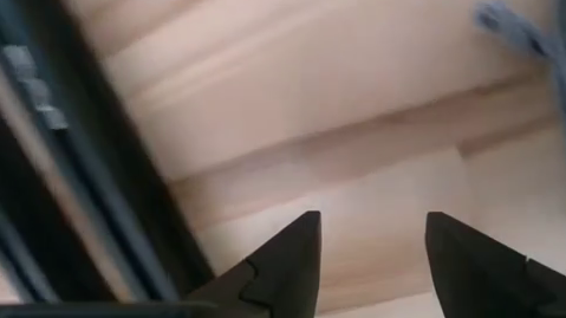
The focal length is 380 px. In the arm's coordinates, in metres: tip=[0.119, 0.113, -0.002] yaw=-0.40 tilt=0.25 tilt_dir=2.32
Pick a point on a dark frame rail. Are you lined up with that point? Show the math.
Dark frame rail: at (31, 174)
Where the gripper would land: (384, 210)
Error right in the picture ≈ -0.141 m
Error up in the picture ≈ 0.005 m
Picture right, in the arm's axes = (cos(yaw), sin(yaw)) = (cos(-0.40), sin(-0.40)) = (0.921, -0.389)
Picture up, in the arm's axes = (-sin(yaw), cos(yaw)) = (0.389, 0.921)
Move = error right · picture right + error up · picture up = -0.141 · (0.921, -0.389) + 0.005 · (0.389, 0.921) = (-0.128, 0.059) m
Target = tip + move = (0.119, 0.113) + (-0.128, 0.059) = (-0.009, 0.172) m
Distance to move = √((-0.128)² + 0.059²) = 0.141 m
Lined up (within 0.02 m)? 0.141 ≥ 0.02, so no
